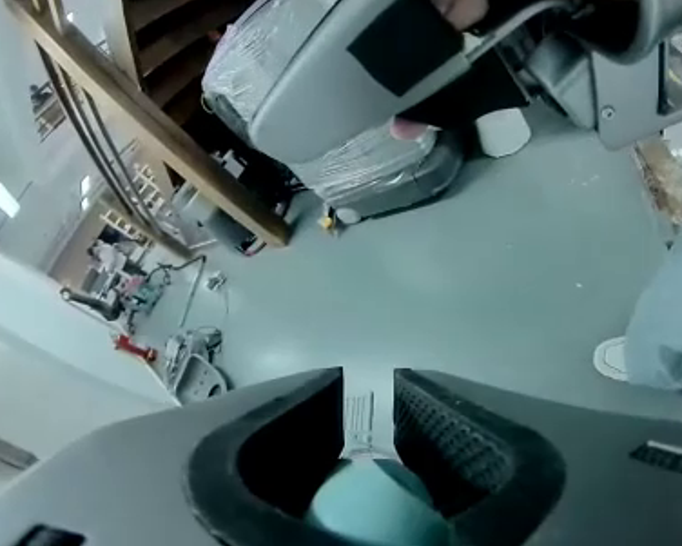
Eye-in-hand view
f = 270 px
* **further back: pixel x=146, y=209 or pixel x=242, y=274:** Pixel x=146, y=209
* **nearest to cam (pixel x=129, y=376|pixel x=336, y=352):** Pixel x=336, y=352
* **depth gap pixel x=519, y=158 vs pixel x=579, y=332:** 0.41 metres
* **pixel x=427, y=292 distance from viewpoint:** 1.08 metres
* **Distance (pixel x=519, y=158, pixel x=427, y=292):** 0.79 metres
